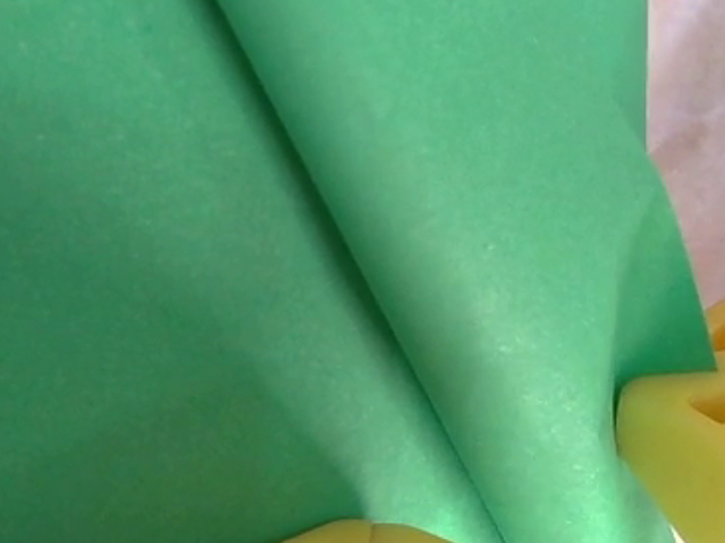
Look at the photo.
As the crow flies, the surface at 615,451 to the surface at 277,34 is 0.06 metres.
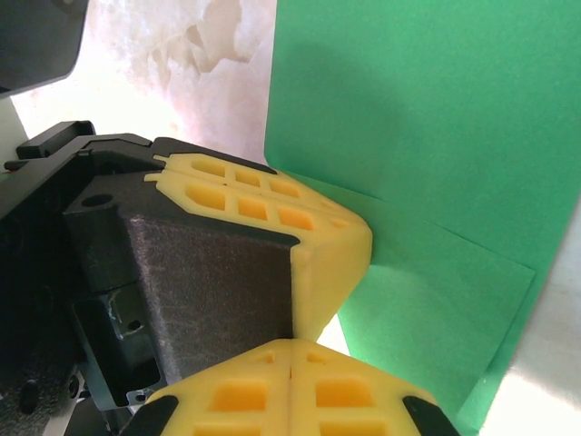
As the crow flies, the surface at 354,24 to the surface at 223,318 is 0.09 metres.
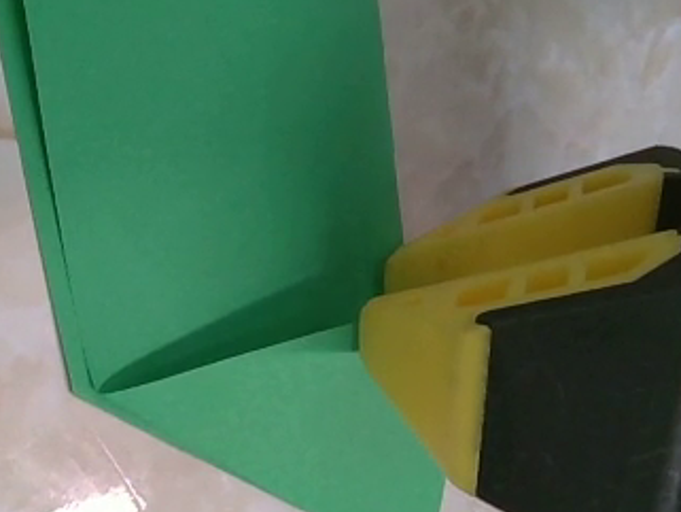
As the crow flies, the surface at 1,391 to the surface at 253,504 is 0.07 metres.
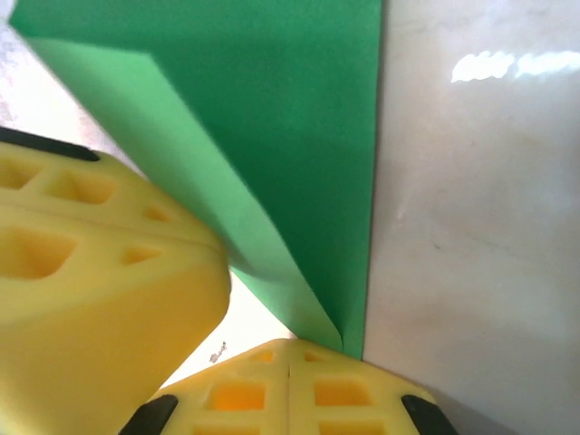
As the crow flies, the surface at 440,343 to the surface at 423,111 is 0.04 metres.
